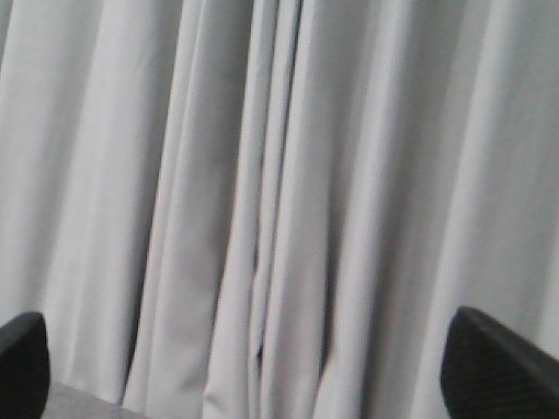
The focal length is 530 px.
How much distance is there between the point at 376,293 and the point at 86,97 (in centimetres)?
53.3

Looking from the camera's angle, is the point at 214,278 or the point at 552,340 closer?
the point at 552,340

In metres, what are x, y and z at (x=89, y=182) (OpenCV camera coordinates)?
(-0.284, -0.040, 0.792)

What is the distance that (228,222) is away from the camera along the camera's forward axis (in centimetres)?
72.5

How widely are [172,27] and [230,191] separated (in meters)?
0.238

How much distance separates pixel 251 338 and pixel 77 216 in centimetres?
35.1

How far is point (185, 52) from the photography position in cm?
68.8

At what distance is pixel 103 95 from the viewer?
766 millimetres

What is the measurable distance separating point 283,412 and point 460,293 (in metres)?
0.257

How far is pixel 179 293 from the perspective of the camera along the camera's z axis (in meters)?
0.697

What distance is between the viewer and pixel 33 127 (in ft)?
2.633

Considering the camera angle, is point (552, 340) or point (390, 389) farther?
point (390, 389)

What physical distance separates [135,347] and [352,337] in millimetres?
326

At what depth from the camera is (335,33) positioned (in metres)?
0.630

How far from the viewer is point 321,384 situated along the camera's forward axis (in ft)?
2.136

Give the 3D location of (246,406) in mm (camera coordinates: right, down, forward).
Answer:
(-41, 240, 660)

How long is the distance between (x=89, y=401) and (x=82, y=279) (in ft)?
0.552

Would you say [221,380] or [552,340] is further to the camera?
[221,380]

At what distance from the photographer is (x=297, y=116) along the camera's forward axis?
623 mm

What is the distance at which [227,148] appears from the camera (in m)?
0.711

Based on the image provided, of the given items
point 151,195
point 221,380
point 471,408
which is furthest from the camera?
point 151,195

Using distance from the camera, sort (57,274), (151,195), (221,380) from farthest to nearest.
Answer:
1. (57,274)
2. (151,195)
3. (221,380)

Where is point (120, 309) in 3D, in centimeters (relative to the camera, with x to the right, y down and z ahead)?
(-22.3, 14.0, 74.3)
